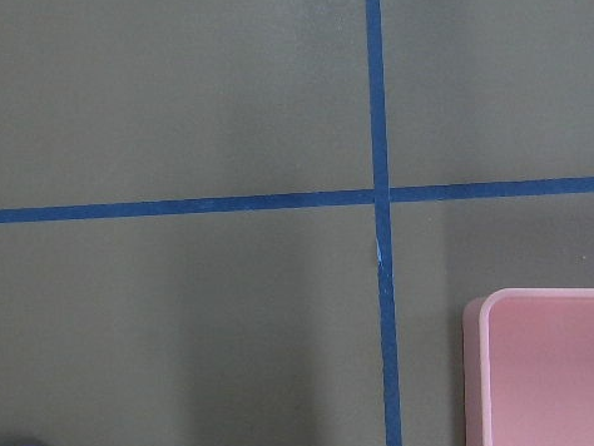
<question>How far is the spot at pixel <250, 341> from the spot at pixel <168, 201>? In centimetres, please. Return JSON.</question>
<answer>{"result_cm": 11}</answer>
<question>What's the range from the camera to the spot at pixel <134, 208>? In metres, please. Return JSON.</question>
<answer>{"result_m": 0.41}</answer>
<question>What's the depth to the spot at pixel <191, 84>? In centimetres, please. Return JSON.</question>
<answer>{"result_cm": 41}</answer>
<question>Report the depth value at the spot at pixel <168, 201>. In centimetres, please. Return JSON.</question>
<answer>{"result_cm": 41}</answer>
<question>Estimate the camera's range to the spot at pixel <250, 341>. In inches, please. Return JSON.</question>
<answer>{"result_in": 16}</answer>
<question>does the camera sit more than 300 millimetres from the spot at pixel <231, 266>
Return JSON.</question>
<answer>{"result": true}</answer>
